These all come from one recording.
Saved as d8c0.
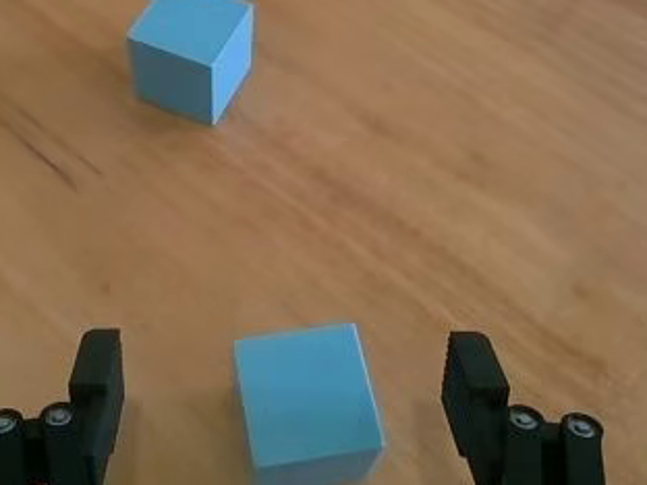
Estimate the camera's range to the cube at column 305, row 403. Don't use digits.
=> nineteen centimetres
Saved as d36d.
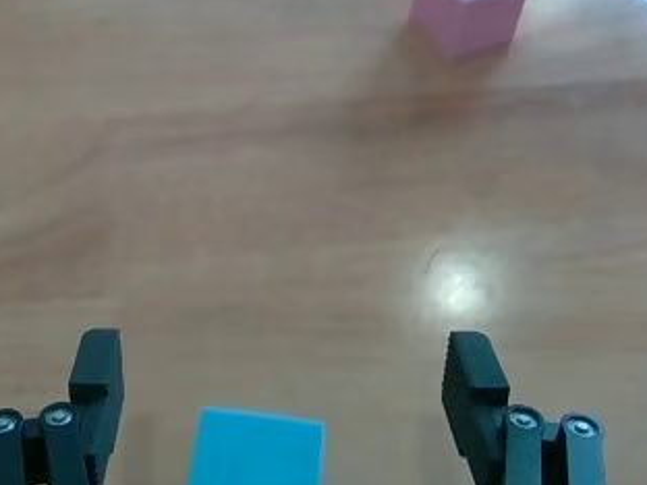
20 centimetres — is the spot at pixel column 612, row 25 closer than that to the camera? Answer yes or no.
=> no
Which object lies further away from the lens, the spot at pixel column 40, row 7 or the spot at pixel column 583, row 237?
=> the spot at pixel column 40, row 7
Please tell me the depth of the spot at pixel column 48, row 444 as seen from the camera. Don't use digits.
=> fourteen centimetres
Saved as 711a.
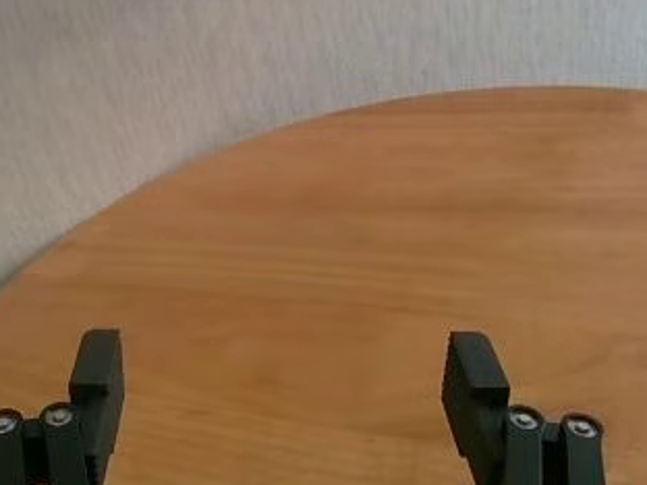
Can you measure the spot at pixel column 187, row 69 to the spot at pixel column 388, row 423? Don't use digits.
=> thirty centimetres
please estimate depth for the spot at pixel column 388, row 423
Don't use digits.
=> thirty-seven centimetres
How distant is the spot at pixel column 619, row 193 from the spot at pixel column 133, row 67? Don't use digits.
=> thirty-one centimetres
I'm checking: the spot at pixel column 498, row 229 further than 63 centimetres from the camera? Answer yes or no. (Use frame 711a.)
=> no
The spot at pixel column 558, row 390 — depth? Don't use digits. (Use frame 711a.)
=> thirty-seven centimetres
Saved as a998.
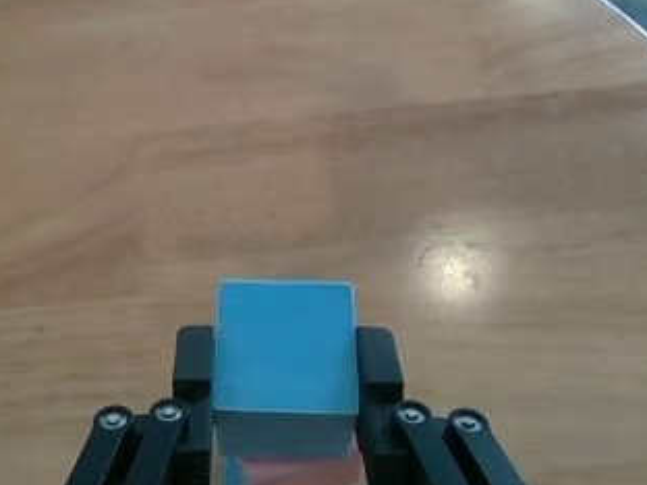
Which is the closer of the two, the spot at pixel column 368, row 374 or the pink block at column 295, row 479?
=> the spot at pixel column 368, row 374
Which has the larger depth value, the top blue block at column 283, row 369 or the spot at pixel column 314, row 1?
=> the spot at pixel column 314, row 1
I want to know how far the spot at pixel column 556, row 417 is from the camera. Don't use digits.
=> twenty-seven centimetres
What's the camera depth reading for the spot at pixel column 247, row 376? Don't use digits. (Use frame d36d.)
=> twenty-four centimetres
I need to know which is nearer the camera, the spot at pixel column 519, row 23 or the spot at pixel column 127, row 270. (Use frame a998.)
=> the spot at pixel column 127, row 270
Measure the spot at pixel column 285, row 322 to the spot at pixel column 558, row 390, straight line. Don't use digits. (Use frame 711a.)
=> fourteen centimetres
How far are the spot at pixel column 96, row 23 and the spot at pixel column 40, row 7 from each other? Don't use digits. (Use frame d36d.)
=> three centimetres
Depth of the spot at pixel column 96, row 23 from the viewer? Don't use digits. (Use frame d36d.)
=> thirty-two centimetres
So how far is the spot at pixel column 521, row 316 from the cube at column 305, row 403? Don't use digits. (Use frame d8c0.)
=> eight centimetres
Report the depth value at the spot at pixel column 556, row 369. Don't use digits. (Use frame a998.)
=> twenty-eight centimetres
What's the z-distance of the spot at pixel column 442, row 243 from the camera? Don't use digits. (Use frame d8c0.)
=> twenty-five centimetres
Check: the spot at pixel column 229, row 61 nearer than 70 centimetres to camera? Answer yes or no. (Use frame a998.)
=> yes
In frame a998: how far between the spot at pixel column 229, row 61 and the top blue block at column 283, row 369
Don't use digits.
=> twenty-two centimetres
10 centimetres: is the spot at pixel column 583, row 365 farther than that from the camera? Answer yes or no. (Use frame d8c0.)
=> yes
